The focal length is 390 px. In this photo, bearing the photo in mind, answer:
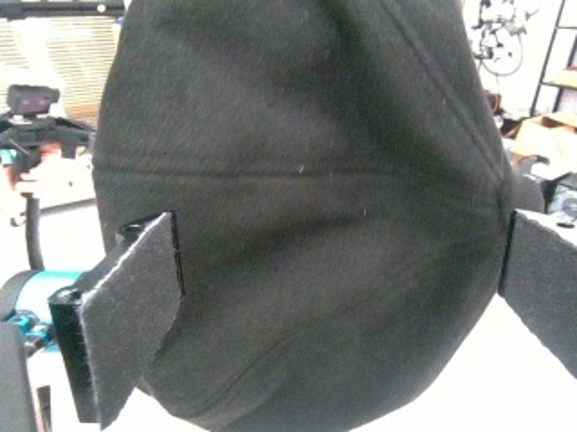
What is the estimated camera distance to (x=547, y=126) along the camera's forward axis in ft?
8.24

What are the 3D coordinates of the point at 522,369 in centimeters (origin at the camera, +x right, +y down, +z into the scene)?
(26.2, 17.3, 42.9)

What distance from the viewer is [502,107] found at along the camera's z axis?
3.12 meters

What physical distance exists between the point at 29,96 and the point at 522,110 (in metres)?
3.39

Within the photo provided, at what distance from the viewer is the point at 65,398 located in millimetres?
433

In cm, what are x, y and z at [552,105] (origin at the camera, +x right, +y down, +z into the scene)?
(194.5, -81.7, 281.2)

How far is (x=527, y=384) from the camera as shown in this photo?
41.2 centimetres

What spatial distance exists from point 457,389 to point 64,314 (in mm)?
448

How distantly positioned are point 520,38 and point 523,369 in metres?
3.13

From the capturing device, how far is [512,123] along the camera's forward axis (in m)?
2.96

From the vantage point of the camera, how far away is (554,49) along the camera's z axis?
107.39 inches

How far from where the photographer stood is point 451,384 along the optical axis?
0.42 m

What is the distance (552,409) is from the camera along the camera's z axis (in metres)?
0.39

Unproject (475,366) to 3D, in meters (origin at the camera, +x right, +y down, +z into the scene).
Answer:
(0.213, 0.172, 0.438)

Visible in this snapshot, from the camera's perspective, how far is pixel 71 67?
2700 millimetres
